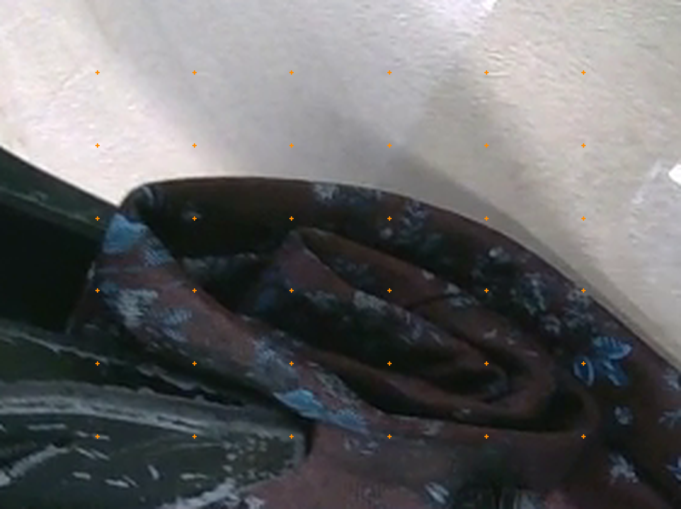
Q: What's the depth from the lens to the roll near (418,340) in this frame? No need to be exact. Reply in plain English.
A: In camera coordinates, the roll near (418,340) has a depth of 14 centimeters.
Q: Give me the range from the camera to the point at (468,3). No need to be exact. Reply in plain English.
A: From where the picture was taken, the point at (468,3) is about 16 centimeters away.
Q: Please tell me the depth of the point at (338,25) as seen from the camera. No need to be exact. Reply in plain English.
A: The point at (338,25) appears at a camera distance of 18 centimeters.
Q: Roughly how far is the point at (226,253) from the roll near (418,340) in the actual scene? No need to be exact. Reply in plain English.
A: The distance separating the point at (226,253) and the roll near (418,340) is roughly 3 centimeters.
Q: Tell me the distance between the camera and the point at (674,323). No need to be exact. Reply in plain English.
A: In camera coordinates, the point at (674,323) has a depth of 15 centimeters.
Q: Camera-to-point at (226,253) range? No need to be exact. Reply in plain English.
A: The scene depth at the point at (226,253) is 14 centimeters.
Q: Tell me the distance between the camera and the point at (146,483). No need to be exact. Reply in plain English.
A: Looking through the camera, the point at (146,483) is about 13 centimeters away.
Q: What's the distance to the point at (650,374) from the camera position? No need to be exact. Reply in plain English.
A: Along the camera's viewing axis, the point at (650,374) is 15 centimeters out.
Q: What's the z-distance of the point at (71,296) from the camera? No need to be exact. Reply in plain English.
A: The point at (71,296) lies at roughly 14 centimeters from the camera.
